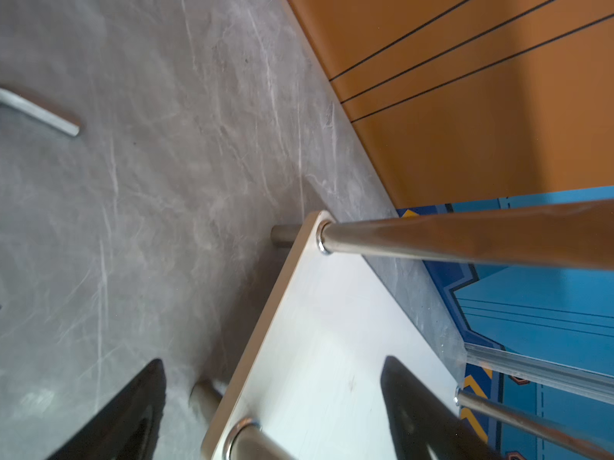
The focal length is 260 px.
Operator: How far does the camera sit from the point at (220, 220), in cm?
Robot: 23.1 cm
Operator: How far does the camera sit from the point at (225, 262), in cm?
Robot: 23.3 cm
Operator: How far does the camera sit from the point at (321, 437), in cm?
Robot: 23.4 cm
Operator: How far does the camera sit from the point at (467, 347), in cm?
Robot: 86.2 cm
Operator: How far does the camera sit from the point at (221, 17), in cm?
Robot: 24.0 cm
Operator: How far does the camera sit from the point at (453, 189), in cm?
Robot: 47.5 cm
